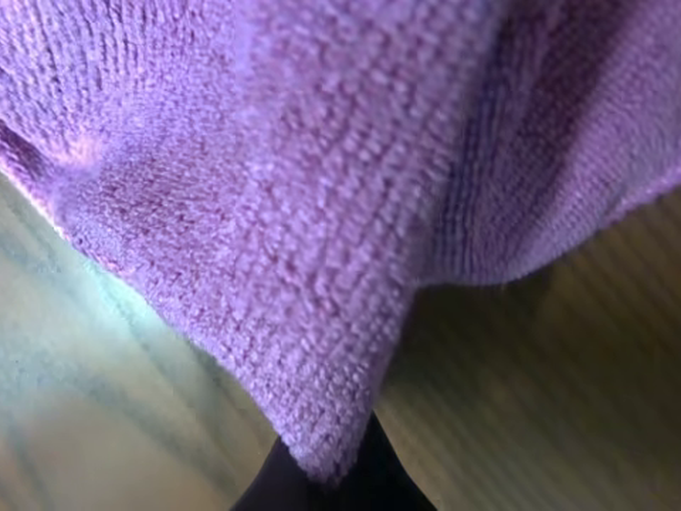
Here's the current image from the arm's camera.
Camera-to-surface at (644, 409) range?
=> 10.2 cm
Guess how far the surface at (166, 102) is from the lens.
=> 9.6 cm
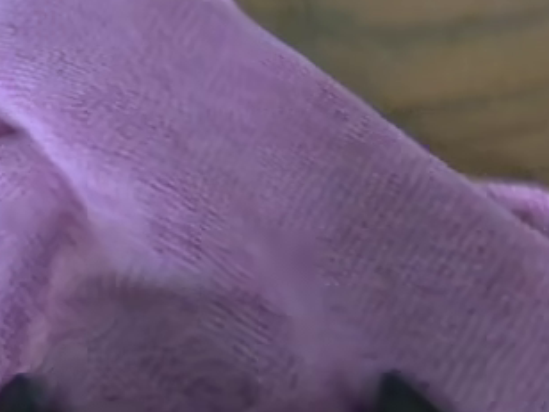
Camera-to-cloth at (220, 193) range?
=> 9.8 cm
Guess how far the surface at (448, 141) is from the lens.
=> 17.8 cm
